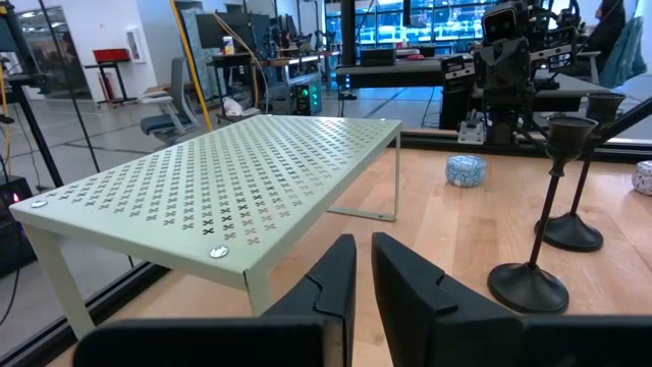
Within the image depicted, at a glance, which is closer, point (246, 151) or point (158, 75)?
point (246, 151)

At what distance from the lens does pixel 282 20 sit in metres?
4.58

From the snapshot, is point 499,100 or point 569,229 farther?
point 499,100

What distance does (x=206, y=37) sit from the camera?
4233 mm

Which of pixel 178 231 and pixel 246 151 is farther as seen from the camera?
pixel 246 151

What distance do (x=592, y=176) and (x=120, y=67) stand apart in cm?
607.0

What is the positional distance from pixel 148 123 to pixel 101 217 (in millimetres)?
3498

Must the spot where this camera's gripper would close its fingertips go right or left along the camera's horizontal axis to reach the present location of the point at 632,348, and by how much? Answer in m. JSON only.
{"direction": "right", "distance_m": 0.023}

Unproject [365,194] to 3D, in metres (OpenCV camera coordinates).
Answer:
(0.060, 0.012, 0.541)

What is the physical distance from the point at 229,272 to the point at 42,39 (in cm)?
610.9

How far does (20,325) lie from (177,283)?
1.67 meters

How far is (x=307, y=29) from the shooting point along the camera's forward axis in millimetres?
4741

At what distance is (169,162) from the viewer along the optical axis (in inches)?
12.33

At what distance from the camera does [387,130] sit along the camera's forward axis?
37.9 centimetres

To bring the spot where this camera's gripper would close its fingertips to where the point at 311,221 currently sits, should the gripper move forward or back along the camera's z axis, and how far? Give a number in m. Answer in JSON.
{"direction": "forward", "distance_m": 0.104}

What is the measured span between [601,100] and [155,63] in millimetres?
5776

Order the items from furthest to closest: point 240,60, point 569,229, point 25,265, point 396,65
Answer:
point 240,60 → point 25,265 → point 396,65 → point 569,229

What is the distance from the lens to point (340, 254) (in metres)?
0.09

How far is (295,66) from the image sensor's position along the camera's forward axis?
479.7 cm

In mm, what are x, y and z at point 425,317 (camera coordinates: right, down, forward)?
(18, 24, 61)

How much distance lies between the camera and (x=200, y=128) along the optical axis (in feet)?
11.70

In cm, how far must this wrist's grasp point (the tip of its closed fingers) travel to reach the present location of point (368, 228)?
34.0

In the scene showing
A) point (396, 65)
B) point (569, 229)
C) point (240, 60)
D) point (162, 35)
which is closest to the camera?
point (569, 229)

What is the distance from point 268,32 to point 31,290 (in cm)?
388.9

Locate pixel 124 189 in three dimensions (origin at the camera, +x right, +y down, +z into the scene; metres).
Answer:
(-0.161, 0.002, 0.259)

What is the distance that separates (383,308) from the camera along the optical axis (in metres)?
0.09

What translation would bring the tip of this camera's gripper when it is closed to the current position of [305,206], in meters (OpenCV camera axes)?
(-0.025, -0.006, 0.105)
